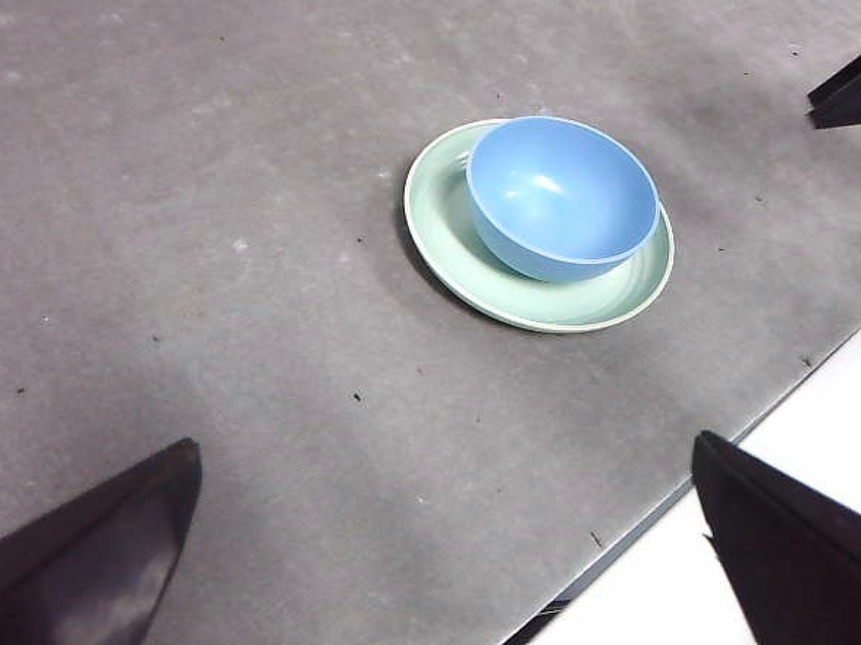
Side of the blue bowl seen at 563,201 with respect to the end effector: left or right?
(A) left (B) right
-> (B)
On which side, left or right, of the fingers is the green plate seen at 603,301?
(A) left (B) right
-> (B)
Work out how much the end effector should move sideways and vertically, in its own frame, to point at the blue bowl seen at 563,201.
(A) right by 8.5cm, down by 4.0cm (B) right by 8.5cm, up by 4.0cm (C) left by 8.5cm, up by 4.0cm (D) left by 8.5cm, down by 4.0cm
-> (A)
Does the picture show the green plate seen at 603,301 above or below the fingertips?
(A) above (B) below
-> (A)
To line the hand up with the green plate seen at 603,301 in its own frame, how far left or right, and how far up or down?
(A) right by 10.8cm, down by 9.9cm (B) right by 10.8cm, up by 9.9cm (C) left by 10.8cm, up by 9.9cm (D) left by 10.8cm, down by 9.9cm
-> (A)
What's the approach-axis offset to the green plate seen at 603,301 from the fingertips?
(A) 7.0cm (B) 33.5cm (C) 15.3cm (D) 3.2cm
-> (B)
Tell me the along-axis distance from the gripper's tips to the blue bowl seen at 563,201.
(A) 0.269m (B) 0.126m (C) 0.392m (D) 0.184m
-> (C)
